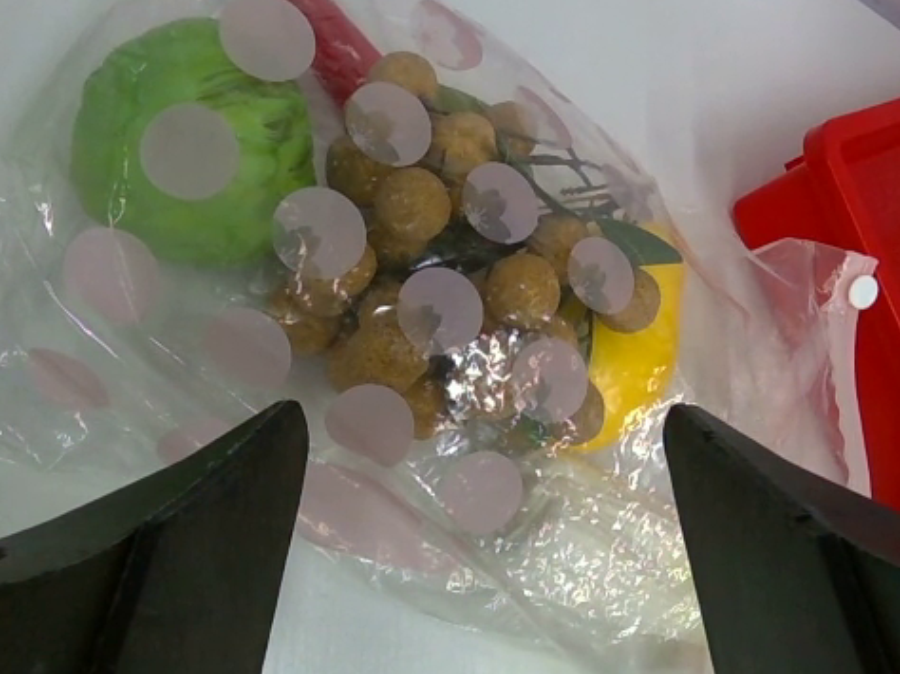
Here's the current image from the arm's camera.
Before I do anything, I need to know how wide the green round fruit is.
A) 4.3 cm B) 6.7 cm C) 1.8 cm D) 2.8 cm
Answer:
B) 6.7 cm
